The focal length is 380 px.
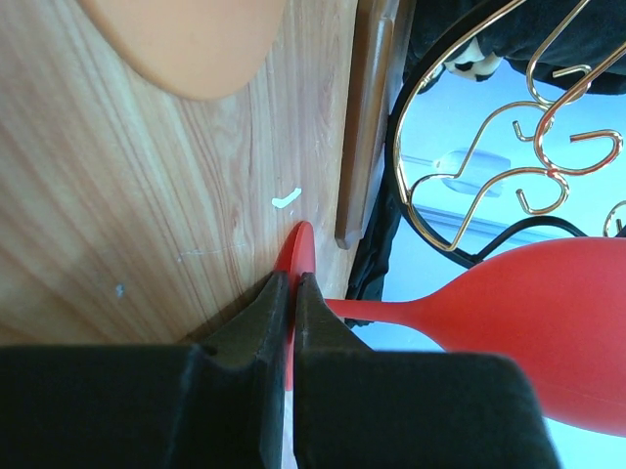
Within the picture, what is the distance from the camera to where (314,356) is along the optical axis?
3.4cm

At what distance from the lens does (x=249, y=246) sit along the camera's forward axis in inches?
4.54

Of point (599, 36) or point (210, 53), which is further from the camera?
point (599, 36)

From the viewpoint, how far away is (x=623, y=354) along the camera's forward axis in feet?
0.440

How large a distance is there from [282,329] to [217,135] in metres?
0.048

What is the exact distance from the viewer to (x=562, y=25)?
0.789ft

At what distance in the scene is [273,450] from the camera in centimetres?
8.0

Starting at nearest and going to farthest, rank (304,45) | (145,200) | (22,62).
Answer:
(22,62)
(145,200)
(304,45)

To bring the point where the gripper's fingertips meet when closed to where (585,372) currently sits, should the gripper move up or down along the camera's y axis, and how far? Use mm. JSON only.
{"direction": "down", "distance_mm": 32}

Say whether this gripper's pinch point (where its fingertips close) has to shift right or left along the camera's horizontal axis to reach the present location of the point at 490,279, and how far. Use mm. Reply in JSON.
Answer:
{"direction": "right", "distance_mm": 88}

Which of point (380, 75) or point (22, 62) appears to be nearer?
point (22, 62)

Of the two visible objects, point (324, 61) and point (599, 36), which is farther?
point (599, 36)

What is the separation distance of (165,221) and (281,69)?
59mm

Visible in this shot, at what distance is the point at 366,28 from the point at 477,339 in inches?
5.97

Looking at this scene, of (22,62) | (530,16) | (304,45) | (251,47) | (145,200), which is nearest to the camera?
(22,62)

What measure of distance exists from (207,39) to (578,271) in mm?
160

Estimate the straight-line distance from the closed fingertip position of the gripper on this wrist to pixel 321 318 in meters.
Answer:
0.053

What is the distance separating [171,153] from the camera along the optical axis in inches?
2.63

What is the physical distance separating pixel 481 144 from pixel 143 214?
2.650ft

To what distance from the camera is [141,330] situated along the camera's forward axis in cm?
7.0

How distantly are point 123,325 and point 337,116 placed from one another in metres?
0.154

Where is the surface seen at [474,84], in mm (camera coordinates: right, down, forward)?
(295, -264, 677)

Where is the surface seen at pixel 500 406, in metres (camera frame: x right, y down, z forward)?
(0.016, 0.014, 0.031)

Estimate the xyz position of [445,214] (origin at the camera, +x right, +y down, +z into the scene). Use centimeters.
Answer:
(32.8, -4.2, 92.1)

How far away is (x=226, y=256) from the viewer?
100mm

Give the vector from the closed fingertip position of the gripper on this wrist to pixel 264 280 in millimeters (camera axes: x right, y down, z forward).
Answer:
(-10, -2, -11)

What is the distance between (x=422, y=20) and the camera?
40.1 cm
